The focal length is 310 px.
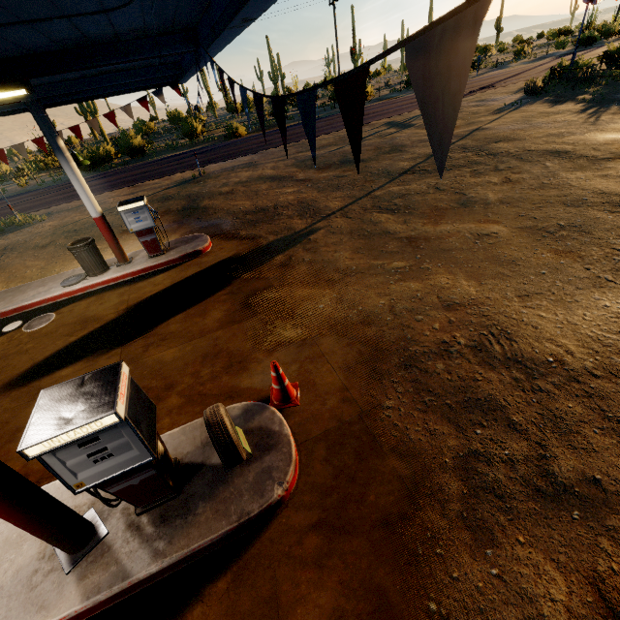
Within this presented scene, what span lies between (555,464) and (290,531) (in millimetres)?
2761

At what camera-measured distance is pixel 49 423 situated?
7.83ft

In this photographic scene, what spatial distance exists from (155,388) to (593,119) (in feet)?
58.3

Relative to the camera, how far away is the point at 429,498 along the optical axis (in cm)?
313

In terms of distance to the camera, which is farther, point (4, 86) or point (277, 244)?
point (277, 244)

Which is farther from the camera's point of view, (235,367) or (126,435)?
(235,367)

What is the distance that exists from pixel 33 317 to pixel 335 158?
12797 millimetres

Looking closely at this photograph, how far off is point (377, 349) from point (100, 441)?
145 inches

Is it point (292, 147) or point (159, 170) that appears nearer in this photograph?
point (292, 147)

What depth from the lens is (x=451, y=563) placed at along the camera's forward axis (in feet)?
8.95

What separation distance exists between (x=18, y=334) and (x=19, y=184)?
984 inches

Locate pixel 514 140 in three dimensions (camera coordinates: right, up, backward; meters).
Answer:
(7.85, 6.48, -11.88)

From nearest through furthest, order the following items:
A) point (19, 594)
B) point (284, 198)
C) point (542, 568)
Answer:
point (542, 568), point (19, 594), point (284, 198)

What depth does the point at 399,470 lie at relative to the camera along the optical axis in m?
3.38

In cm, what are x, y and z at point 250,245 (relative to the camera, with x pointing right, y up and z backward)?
(-172, 186, -895)

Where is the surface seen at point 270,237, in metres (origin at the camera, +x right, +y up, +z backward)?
(-1.15, 2.12, -9.11)

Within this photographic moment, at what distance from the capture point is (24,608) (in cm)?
275

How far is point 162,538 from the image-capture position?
303 centimetres

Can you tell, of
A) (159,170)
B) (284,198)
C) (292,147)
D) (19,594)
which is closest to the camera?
(19,594)

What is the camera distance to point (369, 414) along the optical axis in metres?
3.98

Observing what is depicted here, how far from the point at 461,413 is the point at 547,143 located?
39.1 feet

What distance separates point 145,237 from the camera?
27.8ft

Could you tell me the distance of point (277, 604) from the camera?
8.71 ft
